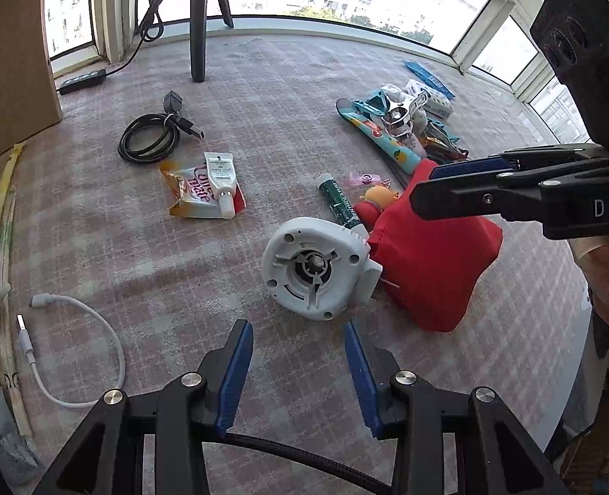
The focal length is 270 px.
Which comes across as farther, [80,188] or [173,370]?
[80,188]

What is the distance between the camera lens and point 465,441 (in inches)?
2.05

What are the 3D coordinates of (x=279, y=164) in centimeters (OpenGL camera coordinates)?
(-2.2, 7.3, -23.0)

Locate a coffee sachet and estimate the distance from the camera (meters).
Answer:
(192, 191), 0.189 meters

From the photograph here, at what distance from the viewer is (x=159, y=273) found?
0.532 ft

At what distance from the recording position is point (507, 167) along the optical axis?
0.127 m

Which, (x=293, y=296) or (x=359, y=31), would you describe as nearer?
(x=293, y=296)

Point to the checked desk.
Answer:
(83,229)

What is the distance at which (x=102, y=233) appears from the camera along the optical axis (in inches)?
6.31

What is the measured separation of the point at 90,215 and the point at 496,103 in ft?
3.305

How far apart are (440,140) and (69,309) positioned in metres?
0.421

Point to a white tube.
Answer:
(221,180)

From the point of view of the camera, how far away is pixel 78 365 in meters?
0.119

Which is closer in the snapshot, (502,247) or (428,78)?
(502,247)

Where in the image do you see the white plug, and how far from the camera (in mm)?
[320,267], 152 mm

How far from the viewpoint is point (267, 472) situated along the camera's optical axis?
0.415 ft

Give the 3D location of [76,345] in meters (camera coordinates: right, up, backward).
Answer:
(-0.150, -0.063, -0.123)

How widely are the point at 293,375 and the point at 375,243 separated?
0.343 feet

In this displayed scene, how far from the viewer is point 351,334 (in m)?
0.106

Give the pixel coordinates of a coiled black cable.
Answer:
(149,140)

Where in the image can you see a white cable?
(121, 359)

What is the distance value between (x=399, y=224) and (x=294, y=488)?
19.5cm

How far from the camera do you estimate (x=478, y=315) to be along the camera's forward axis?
0.737 feet
